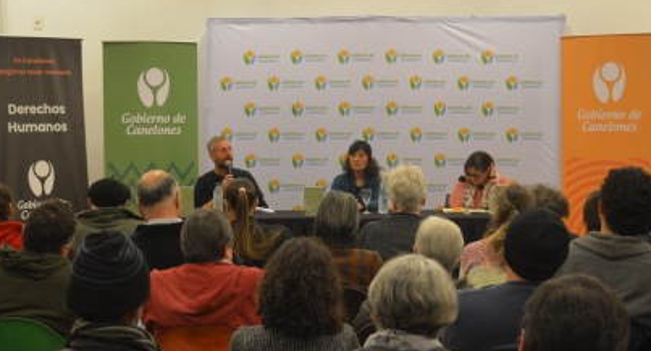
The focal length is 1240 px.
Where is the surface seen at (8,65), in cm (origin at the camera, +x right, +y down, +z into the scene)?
(-284, -99, 1109)

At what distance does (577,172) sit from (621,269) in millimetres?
7014

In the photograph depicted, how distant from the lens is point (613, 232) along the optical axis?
4.71 m

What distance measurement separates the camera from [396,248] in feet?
20.3

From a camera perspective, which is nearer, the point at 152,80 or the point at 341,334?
the point at 341,334

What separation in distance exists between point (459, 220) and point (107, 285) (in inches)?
185

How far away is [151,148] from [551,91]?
380 cm

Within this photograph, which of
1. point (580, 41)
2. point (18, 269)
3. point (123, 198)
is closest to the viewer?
point (18, 269)

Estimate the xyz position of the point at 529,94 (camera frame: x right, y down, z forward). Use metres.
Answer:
(1.92, -0.76, 11.78)

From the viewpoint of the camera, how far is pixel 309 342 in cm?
389

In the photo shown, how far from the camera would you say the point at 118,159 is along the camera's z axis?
11.4 metres

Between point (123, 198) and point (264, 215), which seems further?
point (264, 215)

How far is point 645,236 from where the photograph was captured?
17.3 feet

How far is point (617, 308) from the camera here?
2.43m

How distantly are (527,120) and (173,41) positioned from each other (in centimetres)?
352

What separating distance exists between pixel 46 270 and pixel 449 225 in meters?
1.58

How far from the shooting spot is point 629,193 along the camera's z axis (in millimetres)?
4577

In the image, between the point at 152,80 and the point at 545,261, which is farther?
the point at 152,80

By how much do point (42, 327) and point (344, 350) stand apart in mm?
1132

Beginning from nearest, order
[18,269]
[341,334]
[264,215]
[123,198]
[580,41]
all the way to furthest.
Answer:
[341,334] < [18,269] < [123,198] < [264,215] < [580,41]

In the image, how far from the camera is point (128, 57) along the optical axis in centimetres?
1146

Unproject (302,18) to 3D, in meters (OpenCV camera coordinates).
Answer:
(-0.22, -1.50, 11.94)

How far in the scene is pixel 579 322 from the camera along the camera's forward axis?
7.71ft
